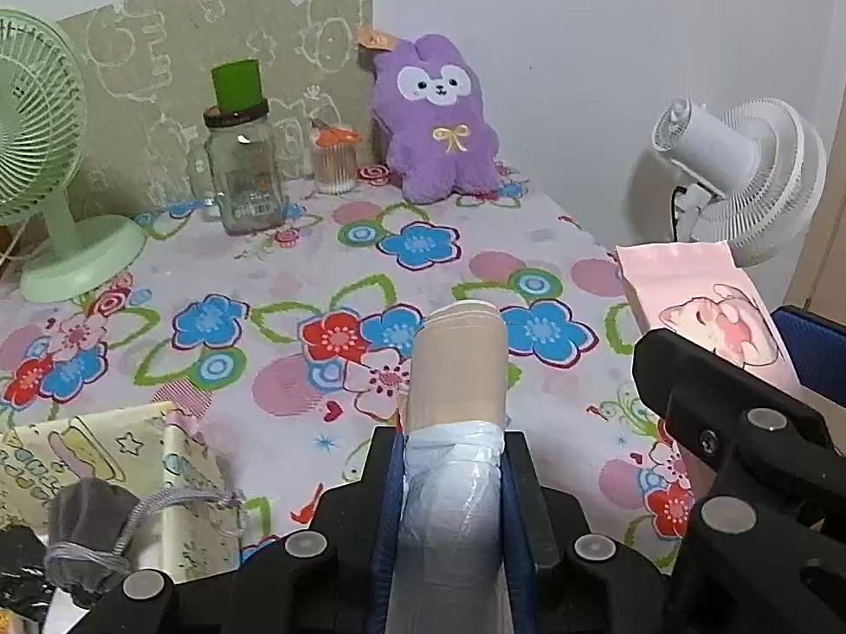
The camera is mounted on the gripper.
Prompt: Where should a robot be, right or left of the yellow fabric storage box at (125, 445), to push it away from the side edge of the picture it's nearest?
Response: left

Prompt: To shove the yellow fabric storage box at (125, 445) toward the middle of the image, which side of it do you press on, right or left?
Response: left

